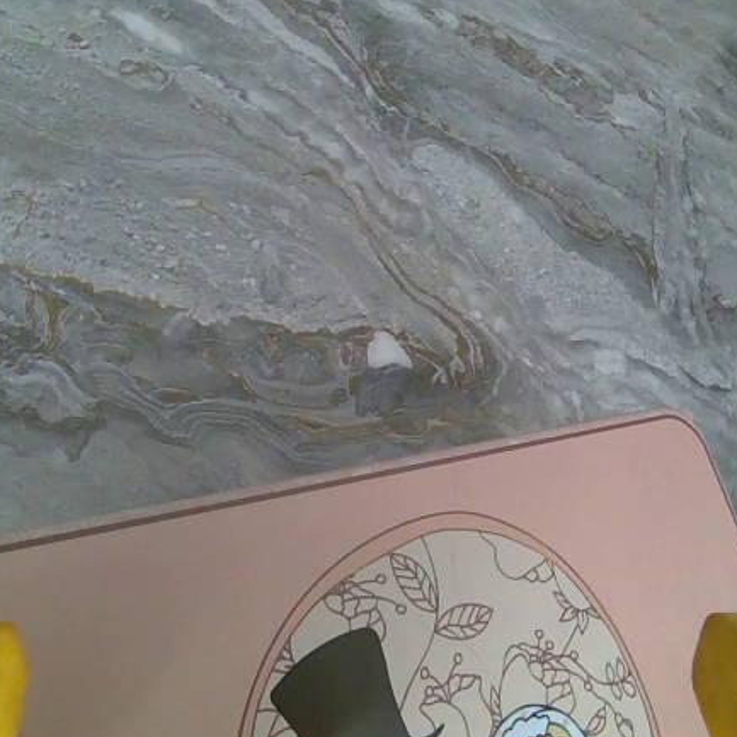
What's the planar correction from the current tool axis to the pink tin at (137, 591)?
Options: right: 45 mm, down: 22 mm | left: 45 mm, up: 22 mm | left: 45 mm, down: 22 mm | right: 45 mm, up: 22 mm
left: 45 mm, down: 22 mm
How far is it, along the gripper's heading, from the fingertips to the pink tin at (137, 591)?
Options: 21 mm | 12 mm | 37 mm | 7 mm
37 mm
